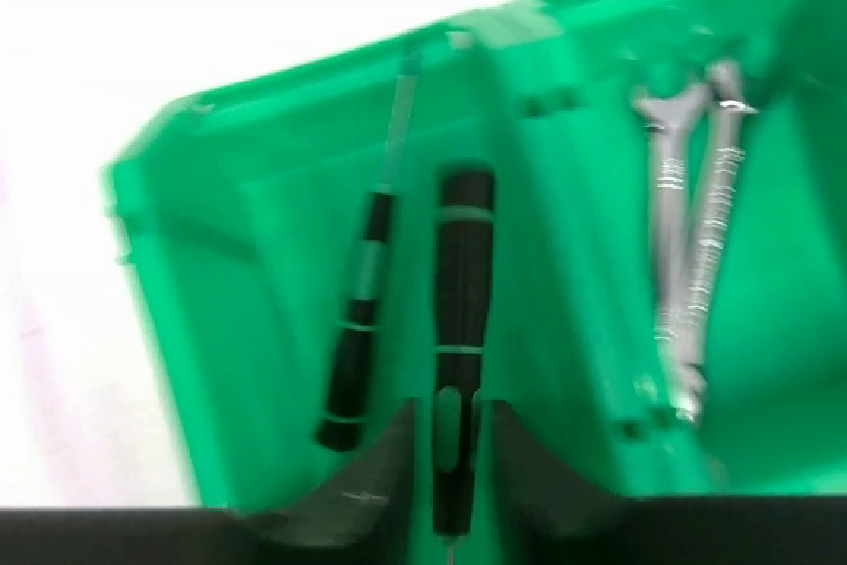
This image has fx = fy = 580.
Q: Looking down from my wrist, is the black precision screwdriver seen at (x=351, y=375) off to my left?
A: Yes.
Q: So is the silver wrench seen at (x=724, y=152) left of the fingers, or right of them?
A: right
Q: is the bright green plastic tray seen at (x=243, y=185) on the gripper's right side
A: No.
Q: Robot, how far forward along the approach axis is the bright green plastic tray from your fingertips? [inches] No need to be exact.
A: 4
